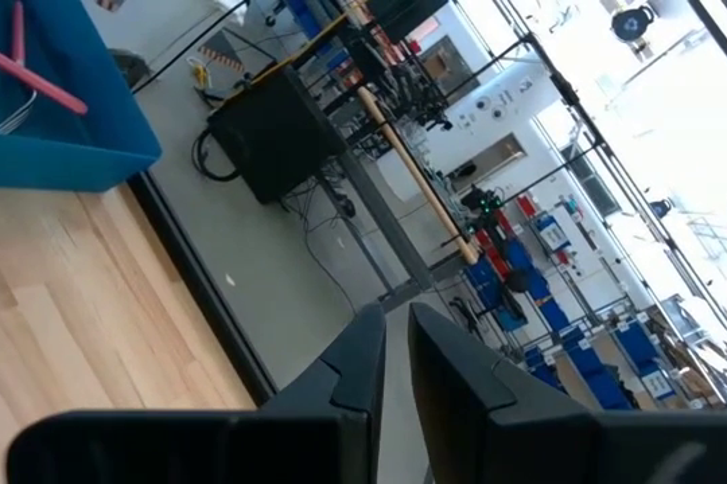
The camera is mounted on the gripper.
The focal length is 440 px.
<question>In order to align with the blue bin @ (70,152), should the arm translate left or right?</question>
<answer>left</answer>
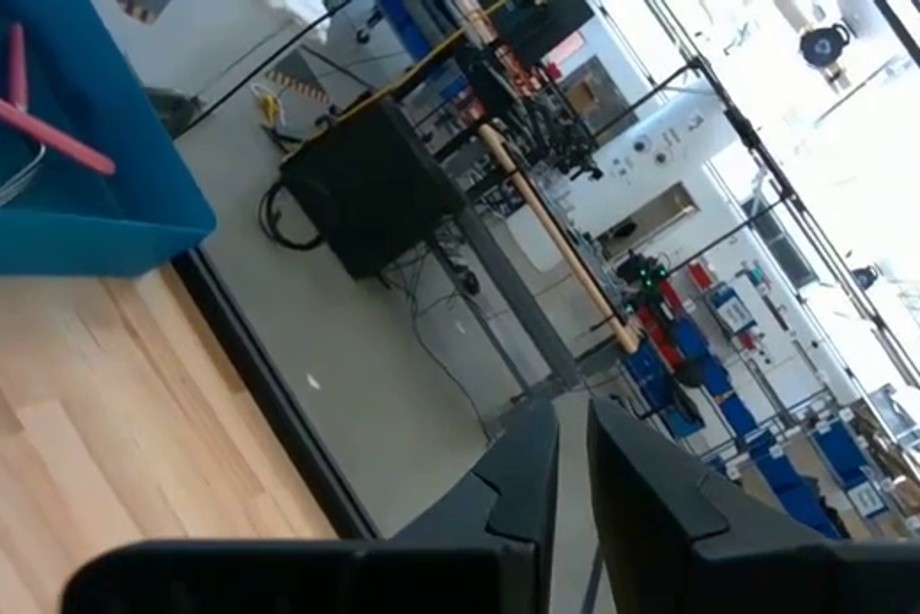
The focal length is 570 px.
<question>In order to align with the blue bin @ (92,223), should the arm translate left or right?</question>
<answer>left</answer>
